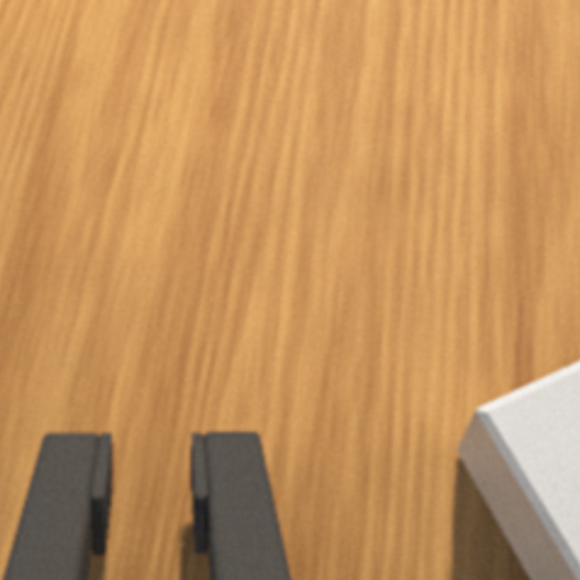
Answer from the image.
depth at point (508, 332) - 16.9 centimetres
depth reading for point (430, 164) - 18.5 centimetres
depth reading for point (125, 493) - 16.3 centimetres
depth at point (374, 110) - 19.1 centimetres
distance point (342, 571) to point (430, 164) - 8.8 centimetres
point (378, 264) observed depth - 17.7 centimetres
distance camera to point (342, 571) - 15.5 centimetres
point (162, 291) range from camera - 17.8 centimetres
